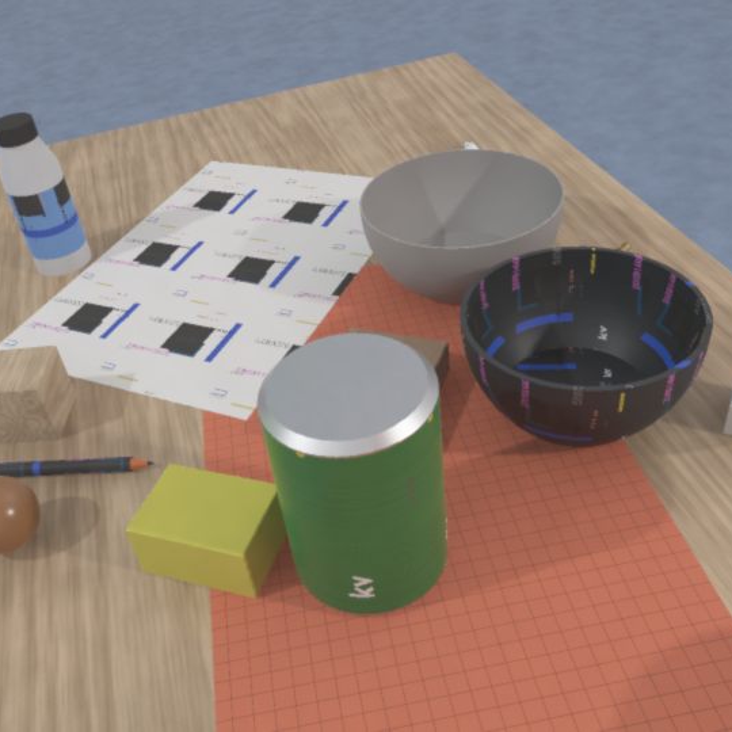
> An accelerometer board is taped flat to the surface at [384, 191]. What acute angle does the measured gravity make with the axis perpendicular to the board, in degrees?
83 degrees
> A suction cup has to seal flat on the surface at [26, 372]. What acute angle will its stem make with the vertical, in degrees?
0 degrees
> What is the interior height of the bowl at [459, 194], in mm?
54 mm
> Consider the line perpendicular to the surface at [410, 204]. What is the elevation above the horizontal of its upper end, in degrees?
22 degrees
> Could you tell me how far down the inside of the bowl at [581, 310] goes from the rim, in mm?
56 mm
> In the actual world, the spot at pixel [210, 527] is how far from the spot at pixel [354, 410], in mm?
109 mm
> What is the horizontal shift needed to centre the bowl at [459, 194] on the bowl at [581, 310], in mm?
149 mm
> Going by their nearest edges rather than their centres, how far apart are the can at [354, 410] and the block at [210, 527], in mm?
8 mm
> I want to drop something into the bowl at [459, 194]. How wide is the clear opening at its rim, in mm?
129 mm
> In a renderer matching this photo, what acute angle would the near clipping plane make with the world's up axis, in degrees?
39 degrees
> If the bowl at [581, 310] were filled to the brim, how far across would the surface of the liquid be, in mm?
118 mm
